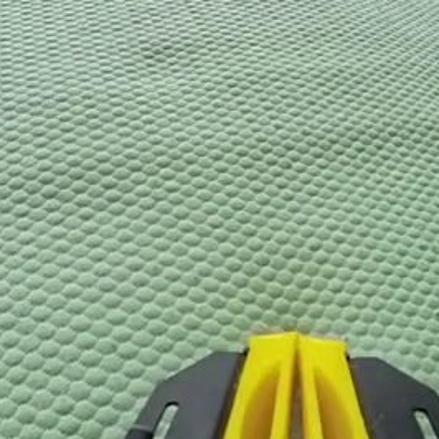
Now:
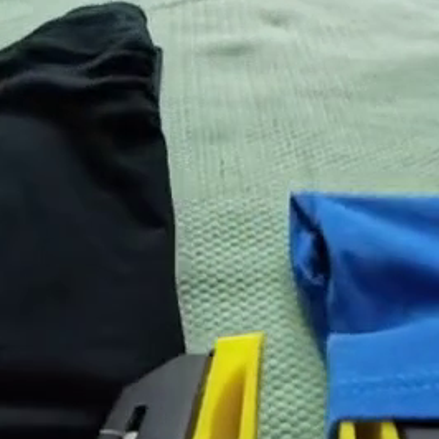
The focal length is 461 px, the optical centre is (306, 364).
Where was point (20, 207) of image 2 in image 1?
out of view
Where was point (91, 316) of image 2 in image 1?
out of view
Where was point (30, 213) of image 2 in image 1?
out of view
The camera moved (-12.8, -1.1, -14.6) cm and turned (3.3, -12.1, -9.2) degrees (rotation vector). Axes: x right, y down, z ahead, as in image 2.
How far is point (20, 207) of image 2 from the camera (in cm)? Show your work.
Same point in image 1: out of view, so can't triangulate
Depth ~ 22.8 cm
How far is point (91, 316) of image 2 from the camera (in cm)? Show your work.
Same point in image 1: out of view, so can't triangulate
Depth ~ 22.6 cm
